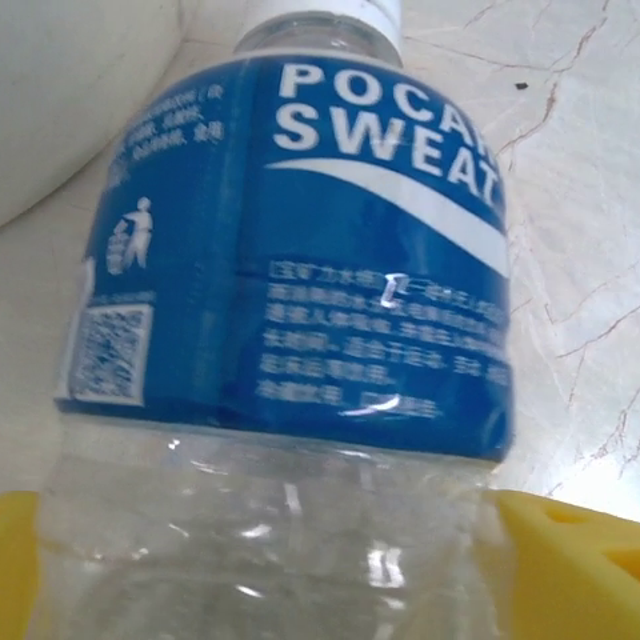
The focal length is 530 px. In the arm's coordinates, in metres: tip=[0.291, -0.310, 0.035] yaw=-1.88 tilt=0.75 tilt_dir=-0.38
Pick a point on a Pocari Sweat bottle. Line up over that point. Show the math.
Pocari Sweat bottle: at (292, 320)
Spot straight below the gripper: (256, 514)
Offset right in the image ≈ 0.000 m
Offset up in the image ≈ 0.023 m
Image right, in the arm's axes = (cos(yaw), sin(yaw)) = (cos(-1.88), sin(-1.88)) = (-0.304, -0.953)
Image up, in the arm's axes = (-sin(yaw), cos(yaw)) = (0.953, -0.304)
Move = offset right · image right + offset up · image up = 0.000 · (-0.304, -0.953) + 0.023 · (0.953, -0.304) = (0.022, -0.007) m
New position = tip + move = (0.291, -0.310) + (0.022, -0.007) = (0.313, -0.317) m
Length of the move = √(0.022² + (-0.007)²) = 0.023 m
Lined up to begin with (within 0.02 m)? 0.023 ≥ 0.02, so no
